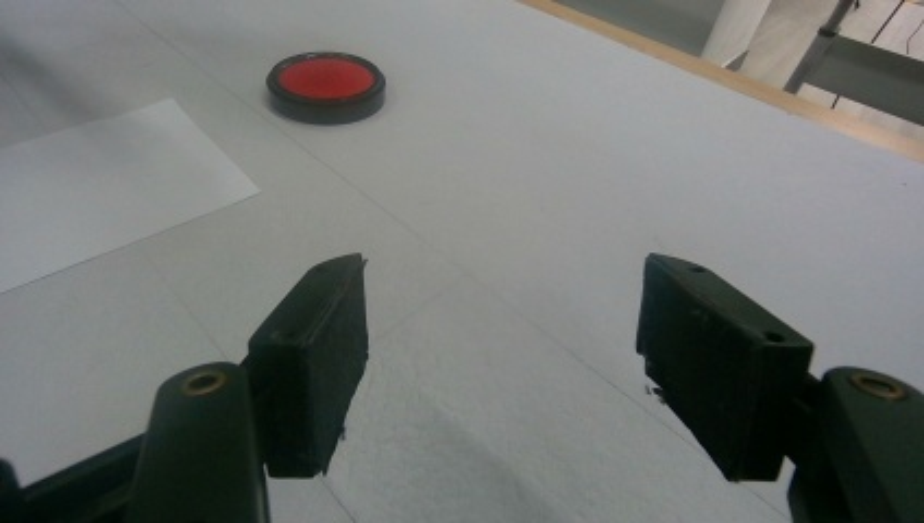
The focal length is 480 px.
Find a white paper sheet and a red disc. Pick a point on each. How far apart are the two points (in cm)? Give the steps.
White paper sheet: pixel (127, 175), depth: about 22.1 cm
Red disc: pixel (321, 79), depth: about 28.0 cm
Difference in the image plane: about 10.0 cm
Depth difference = 28.0 - 22.1 = 5.9 cm
Distance = sqrt(difference in the image plane^2 + depth difference^2) = sqrt(10.0^2 + 5.9^2) = 11.6 cm
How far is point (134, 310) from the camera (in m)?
0.170
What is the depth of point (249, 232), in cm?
20.3
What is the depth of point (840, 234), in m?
0.245
